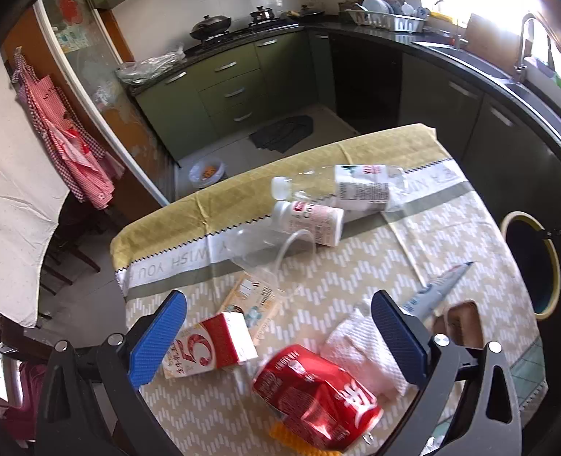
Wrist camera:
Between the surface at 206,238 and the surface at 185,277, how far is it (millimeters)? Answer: 67 mm.
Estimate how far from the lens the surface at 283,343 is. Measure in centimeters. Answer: 22.6 cm.
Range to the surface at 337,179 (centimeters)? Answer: 26.2 cm.
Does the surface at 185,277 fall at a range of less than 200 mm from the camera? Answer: No.
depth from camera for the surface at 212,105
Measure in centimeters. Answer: 137.9 cm.
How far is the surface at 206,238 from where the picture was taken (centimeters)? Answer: 32.5 cm.
